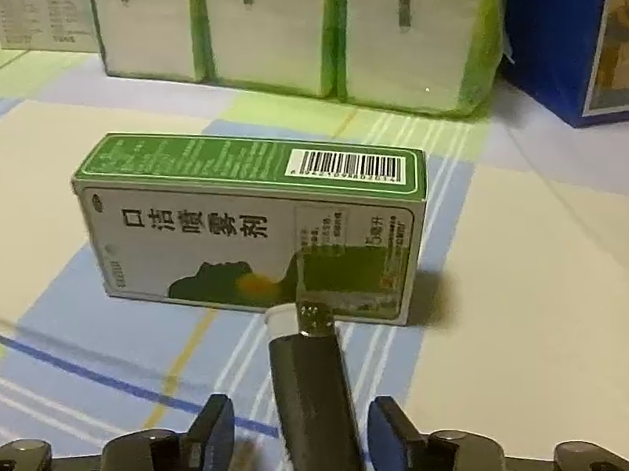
Operator: Exceeds 0.03 metres in width: the green box at (251, 224)? Answer yes or no.
Robot: yes
Operator: Tell me how far into the scene the green box at (251, 224) sits, measured from the camera. Report lengths in m. Digits only.
Robot: 0.188
Operator: What size is the green box at (251, 224) along its longest edge? Report lengths in m. Digits only.
Robot: 0.114
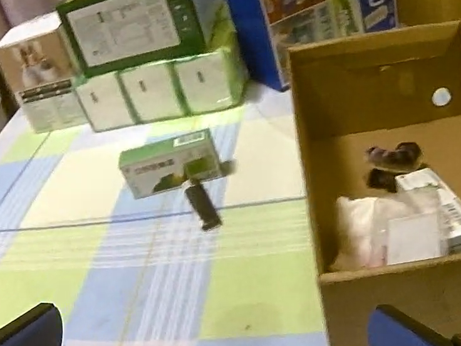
Operator: Tell me how far into the scene the green box at (155, 167) sits, measured from the camera. Report lengths in m. Digits only.
Robot: 0.570
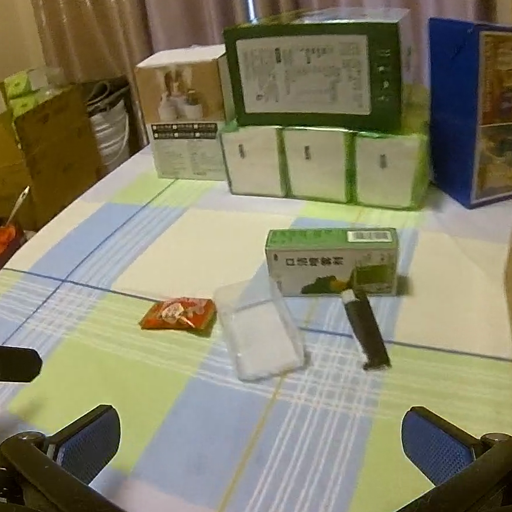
Operator: Tell me how far into the scene the small green box at (318, 260) sits, measured from the camera. Report lengths in m. Digits only.
Robot: 0.382
